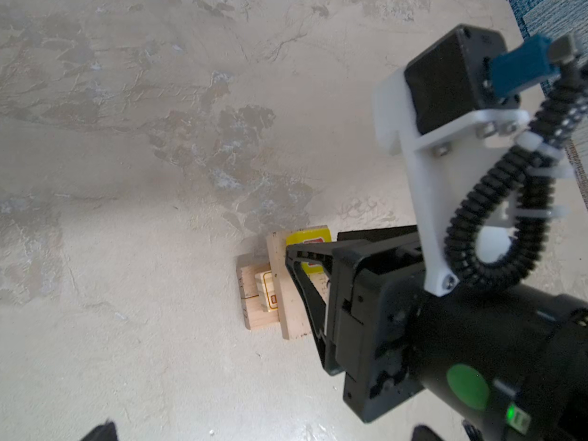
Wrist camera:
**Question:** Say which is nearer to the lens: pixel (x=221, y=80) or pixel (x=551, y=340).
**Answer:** pixel (x=551, y=340)

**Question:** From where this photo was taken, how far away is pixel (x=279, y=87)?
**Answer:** 34.2cm

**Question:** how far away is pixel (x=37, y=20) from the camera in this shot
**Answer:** 25.6cm

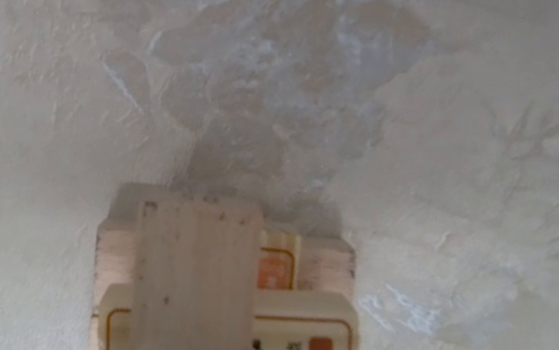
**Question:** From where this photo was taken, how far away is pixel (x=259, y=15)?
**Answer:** 14.6cm

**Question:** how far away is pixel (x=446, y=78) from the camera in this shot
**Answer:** 15.8cm

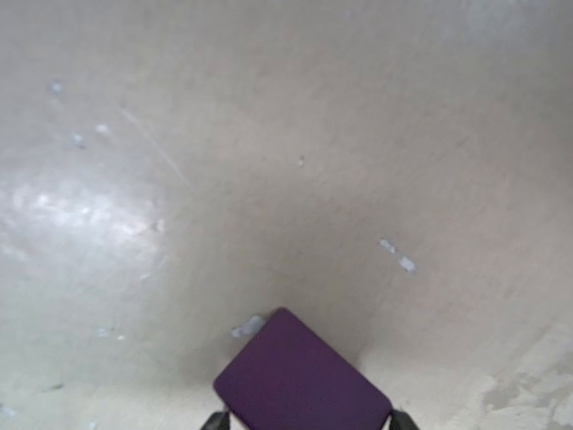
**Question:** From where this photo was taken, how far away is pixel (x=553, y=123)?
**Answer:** 9.4cm

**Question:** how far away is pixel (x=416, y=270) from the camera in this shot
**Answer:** 10.4cm

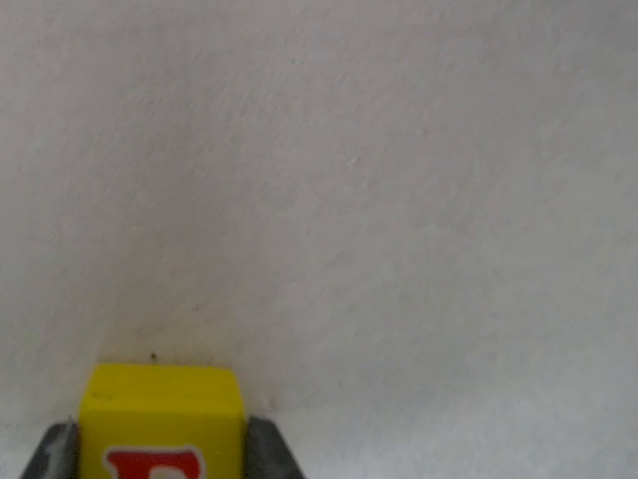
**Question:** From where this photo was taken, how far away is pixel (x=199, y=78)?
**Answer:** 10.9cm

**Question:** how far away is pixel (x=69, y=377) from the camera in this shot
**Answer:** 11.0cm

